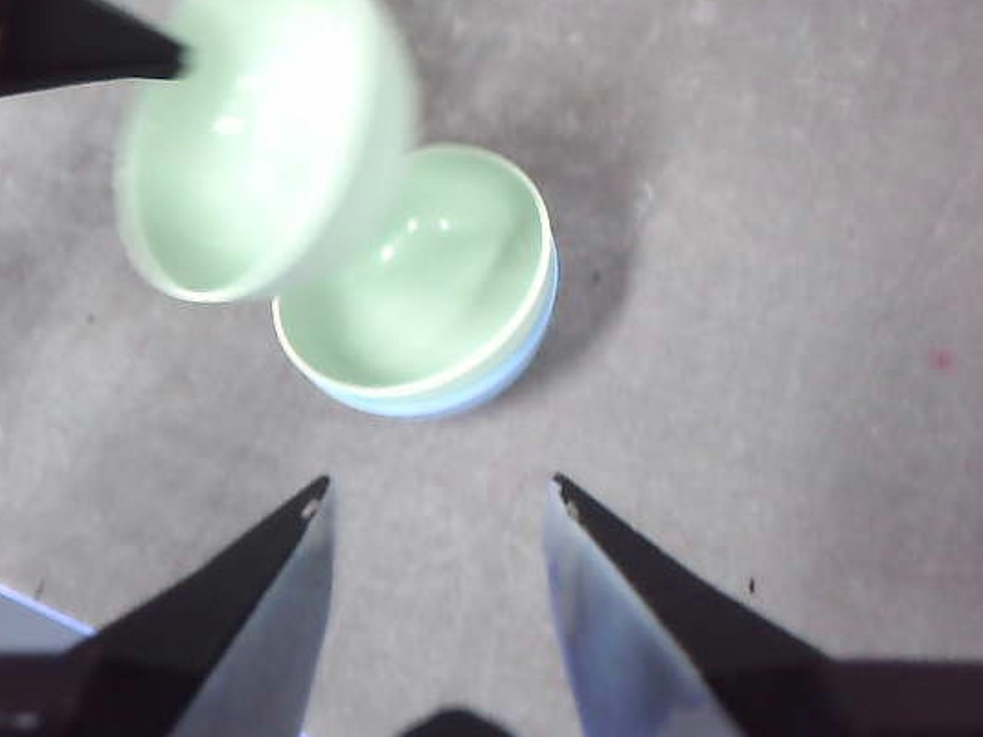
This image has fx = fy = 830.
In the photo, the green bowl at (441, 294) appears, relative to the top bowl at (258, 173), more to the right.
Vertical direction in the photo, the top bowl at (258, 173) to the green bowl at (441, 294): down.
